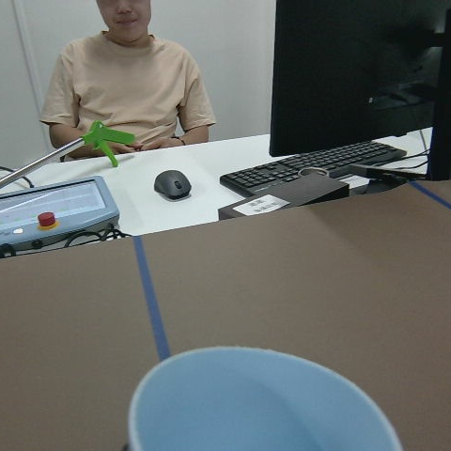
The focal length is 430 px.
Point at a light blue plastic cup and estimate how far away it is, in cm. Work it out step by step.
Location: (210, 398)
Edges: (132, 398), (369, 398)
Span in the image = 369 − 132 = 237 px
Real span ≈ 9.3 cm
Distance = focal length × real span ÷ span in the image = 430 × 9.3 ÷ 237 = 16.9 cm
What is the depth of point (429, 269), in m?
0.443
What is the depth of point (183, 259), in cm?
49.0
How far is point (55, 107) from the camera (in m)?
1.411
